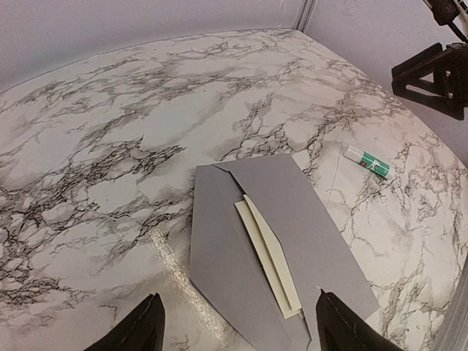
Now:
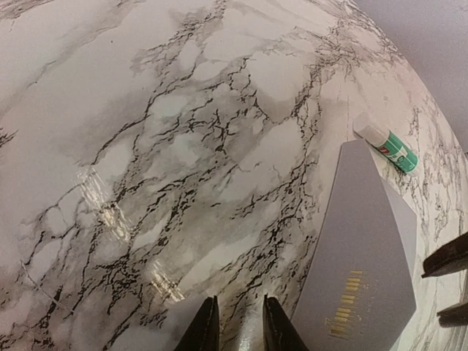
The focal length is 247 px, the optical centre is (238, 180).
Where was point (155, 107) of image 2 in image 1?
[244, 144]
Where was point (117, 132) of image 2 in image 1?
[229, 151]
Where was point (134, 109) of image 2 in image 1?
[235, 144]
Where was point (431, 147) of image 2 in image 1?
[420, 167]
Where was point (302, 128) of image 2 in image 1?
[310, 153]
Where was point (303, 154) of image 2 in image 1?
[310, 164]
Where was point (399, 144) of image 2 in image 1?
[373, 159]
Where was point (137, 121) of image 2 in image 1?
[237, 148]
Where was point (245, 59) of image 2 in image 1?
[282, 124]
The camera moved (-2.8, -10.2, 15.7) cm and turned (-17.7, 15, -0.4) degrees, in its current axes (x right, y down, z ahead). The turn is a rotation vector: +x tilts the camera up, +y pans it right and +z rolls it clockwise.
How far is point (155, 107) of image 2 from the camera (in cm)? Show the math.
Same point in image 1: (244, 144)
Lens distortion: too large to triangulate
Estimated depth: about 11.7 cm
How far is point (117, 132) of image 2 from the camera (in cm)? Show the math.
Same point in image 1: (229, 151)
Lens distortion: too large to triangulate
Estimated depth: about 10.5 cm
